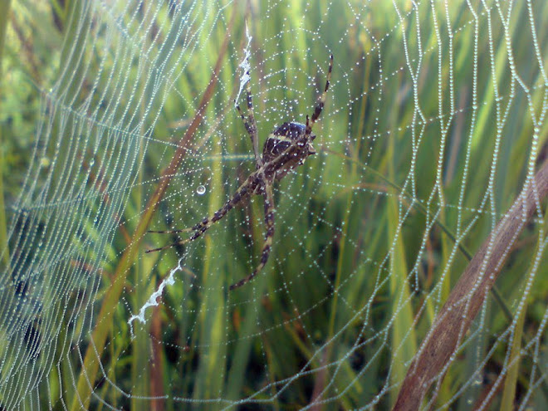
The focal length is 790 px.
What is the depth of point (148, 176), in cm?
16.8
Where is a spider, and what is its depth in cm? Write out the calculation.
Location: (266, 173)
Edges: (229, 287), (332, 55)
Size in pixels = sqrt((332 - 229)^2 + (287 - 55)^2) = 254 px
Real size: about 5.0 cm
Distance from the camera = focal length * real size / size in pixels = 790 * 5.0 / 254 = 15.6 cm
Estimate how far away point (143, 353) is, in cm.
15.4
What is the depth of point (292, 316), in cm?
16.5
